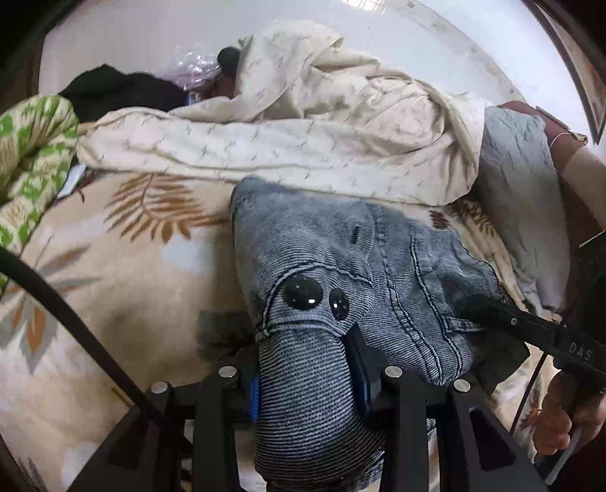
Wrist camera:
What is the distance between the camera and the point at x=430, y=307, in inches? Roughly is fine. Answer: Around 5 inches.
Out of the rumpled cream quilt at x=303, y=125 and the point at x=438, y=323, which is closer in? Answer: The point at x=438, y=323.
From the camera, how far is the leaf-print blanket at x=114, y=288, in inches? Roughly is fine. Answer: Around 5 inches.
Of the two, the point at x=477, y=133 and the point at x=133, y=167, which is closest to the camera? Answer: The point at x=133, y=167.
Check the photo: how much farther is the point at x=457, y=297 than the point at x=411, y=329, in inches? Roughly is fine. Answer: Around 1 inch.
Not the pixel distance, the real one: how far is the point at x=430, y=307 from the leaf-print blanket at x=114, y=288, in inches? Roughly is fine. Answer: Around 9 inches.
